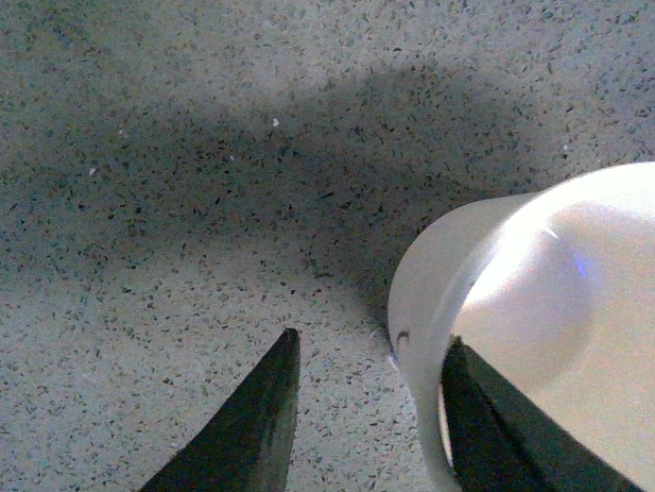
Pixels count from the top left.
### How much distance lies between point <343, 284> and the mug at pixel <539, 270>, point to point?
Roughly 7.6 cm in a straight line.

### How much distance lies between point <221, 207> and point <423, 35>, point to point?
Roughly 9.9 cm in a straight line.

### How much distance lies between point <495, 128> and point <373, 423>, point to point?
Roughly 12.4 cm in a straight line.

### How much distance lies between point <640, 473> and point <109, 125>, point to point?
Roughly 20.9 cm in a straight line.

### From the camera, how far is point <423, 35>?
It's roughly 15.9 cm from the lens.

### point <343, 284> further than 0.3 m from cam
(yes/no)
No

